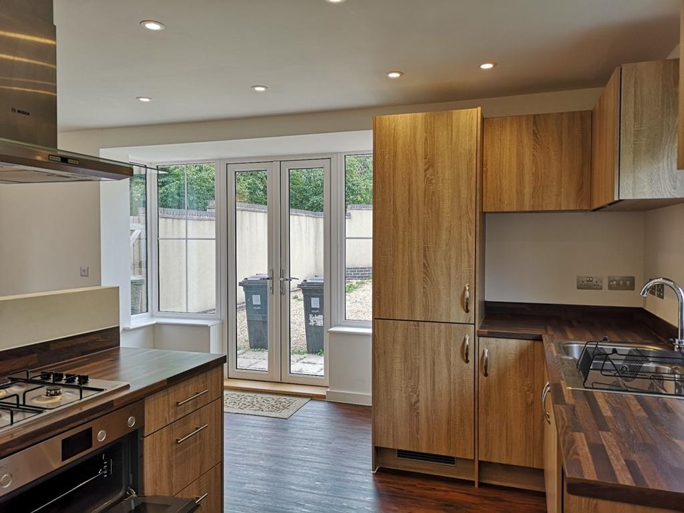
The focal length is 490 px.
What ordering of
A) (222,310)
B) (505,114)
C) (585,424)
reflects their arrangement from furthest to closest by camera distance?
1. (222,310)
2. (505,114)
3. (585,424)

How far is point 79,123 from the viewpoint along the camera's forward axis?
4.29 metres

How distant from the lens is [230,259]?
5.04 m

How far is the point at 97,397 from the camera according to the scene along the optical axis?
65.2 inches

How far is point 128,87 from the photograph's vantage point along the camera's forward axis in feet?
10.8

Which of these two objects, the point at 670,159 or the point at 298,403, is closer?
the point at 670,159

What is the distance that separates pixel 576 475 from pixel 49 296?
217 cm

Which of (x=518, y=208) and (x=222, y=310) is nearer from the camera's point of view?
(x=518, y=208)

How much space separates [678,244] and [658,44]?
3.40 feet

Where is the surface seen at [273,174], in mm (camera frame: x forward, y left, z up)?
(4875, 677, 815)

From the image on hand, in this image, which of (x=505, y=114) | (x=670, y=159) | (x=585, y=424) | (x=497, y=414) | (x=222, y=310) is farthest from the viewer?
(x=222, y=310)

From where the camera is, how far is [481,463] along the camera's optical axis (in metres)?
2.98

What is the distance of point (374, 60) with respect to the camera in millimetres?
2768

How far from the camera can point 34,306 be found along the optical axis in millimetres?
2127

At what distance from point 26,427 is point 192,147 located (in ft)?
11.2

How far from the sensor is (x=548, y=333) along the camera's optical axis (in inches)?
108

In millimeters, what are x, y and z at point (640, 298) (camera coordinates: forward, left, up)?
(3223, -1953, -273)

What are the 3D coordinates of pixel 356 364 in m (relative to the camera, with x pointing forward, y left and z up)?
(4.44, -0.13, -0.97)

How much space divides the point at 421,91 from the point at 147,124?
8.10ft

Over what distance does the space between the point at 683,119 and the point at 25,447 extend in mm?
2163

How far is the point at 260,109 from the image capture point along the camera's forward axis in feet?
12.5

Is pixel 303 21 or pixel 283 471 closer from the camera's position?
pixel 303 21

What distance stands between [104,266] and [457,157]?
330 cm
